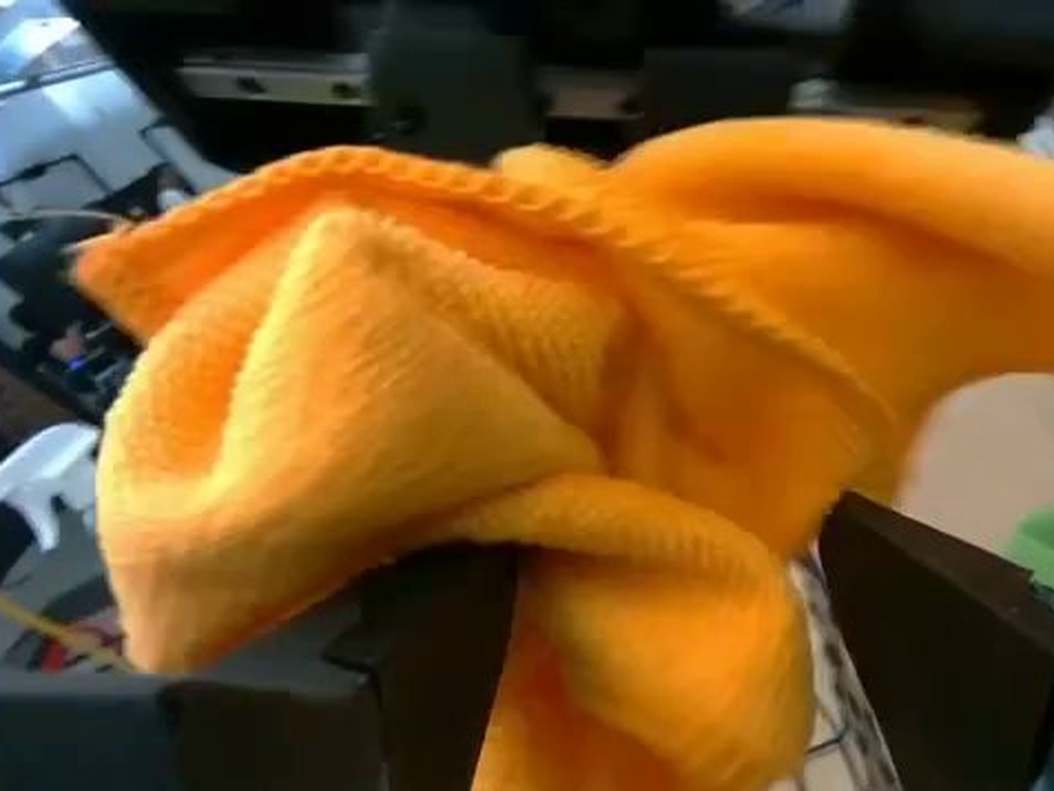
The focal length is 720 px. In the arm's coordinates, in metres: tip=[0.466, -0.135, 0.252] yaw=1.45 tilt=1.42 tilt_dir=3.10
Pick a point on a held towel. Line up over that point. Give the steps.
Held towel: pixel (563, 444)
Spot straight below the gripper: (681, 530)
Error right in the image ≈ -0.003 m
Error up in the image ≈ -0.011 m, ignoring height (the point only appears above the landing spot because of the viewpoint)
Image right, in the arm's axes = (cos(yaw), sin(yaw)) = (cos(1.45), sin(1.45)) = (0.121, 0.993)
Image up, in the arm's axes = (-sin(yaw), cos(yaw)) = (-0.993, 0.121)
Move = error right * image right + error up * image up = -0.003 * (0.121, 0.993) + (-0.011) * (-0.993, 0.121) = (0.011, -0.004) m
Goal = tip + move = (0.466, -0.135) + (0.011, -0.004) = (0.477, -0.139) m
Distance to move = sqrt(0.011^2 + (-0.004)^2) = 0.012 m
Lined up already (within 0.02 m)? 0.012 < 0.02, so yes
